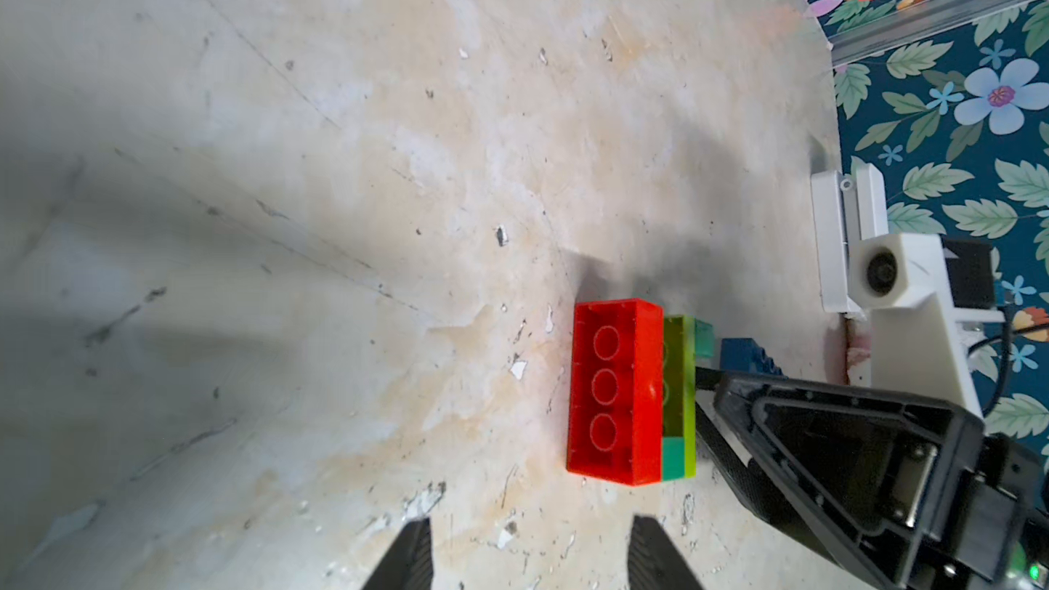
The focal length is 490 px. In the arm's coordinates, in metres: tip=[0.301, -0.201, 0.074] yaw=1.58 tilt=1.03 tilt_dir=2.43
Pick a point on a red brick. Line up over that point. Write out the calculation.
Red brick: pixel (609, 392)
Spot straight below the gripper: (375, 497)
Error right in the image ≈ 0.082 m
Error up in the image ≈ 0.026 m
Image right, in the arm's axes = (cos(yaw), sin(yaw)) = (cos(1.58), sin(1.58)) = (-0.009, 1.000)
Image up, in the arm's axes = (-sin(yaw), cos(yaw)) = (-1.000, -0.009)
Move = error right * image right + error up * image up = 0.082 * (-0.009, 1.000) + 0.026 * (-1.000, -0.009) = (-0.027, 0.082) m
Goal = tip + move = (0.301, -0.201) + (-0.027, 0.082) = (0.274, -0.119) m
Distance to move = sqrt((-0.027)^2 + 0.082^2) = 0.086 m
Lined up to begin with (within 0.02 m)? 0.086 >= 0.02, so no
